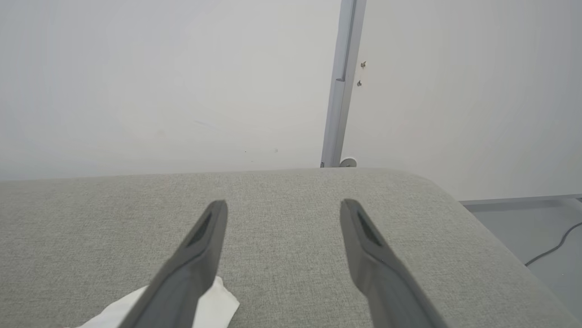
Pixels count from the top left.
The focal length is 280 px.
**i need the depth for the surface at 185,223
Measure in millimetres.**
That's 292 mm.

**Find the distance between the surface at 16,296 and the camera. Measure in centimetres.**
20.2 cm or so.

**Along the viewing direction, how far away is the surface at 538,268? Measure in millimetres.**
About 810 mm from the camera.

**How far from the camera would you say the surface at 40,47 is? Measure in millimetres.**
Looks like 391 mm.

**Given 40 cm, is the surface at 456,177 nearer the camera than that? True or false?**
False

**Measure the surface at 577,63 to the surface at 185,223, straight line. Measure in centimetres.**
Roughly 94.5 cm in a straight line.

